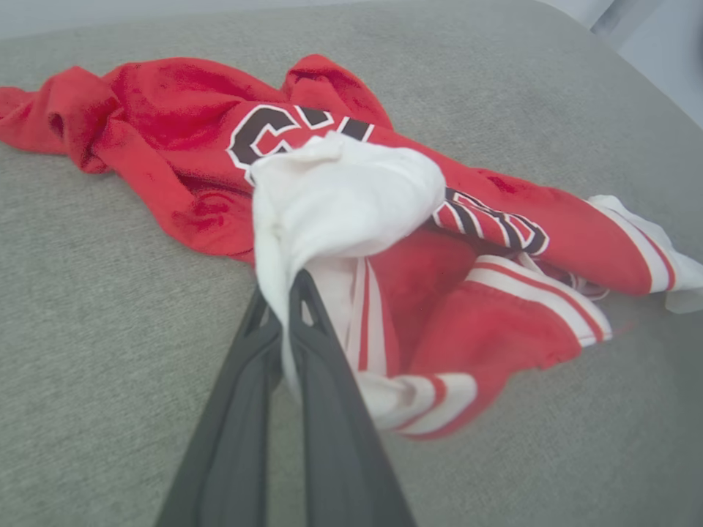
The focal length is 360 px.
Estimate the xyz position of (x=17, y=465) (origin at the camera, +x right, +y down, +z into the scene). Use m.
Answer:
(-0.134, 0.083, 0.125)

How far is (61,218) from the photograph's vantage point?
0.170 metres

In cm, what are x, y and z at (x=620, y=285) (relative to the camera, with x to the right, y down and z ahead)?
(14.8, 1.2, 21.5)

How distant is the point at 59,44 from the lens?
0.783 ft

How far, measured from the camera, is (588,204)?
234 mm

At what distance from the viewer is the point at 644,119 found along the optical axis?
1.299ft

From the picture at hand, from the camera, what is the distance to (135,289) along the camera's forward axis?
0.166m

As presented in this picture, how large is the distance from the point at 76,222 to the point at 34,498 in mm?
127

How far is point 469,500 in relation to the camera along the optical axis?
0.184m

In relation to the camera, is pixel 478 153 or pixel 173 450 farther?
pixel 478 153

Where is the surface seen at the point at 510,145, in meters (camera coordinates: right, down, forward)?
(0.125, -0.094, 0.298)

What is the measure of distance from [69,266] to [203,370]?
87 mm

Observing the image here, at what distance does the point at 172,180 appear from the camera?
17.2 cm

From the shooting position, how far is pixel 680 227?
324 millimetres

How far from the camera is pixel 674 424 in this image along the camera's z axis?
0.247m

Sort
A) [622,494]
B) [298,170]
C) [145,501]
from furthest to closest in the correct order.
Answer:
[622,494]
[145,501]
[298,170]

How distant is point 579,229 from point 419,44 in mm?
242

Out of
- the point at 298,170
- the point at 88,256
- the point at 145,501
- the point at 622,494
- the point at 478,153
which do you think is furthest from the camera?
the point at 478,153

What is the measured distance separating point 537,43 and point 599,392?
1.239ft

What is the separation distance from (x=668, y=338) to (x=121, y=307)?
348mm

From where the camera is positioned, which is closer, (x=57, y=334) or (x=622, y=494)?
(x=57, y=334)
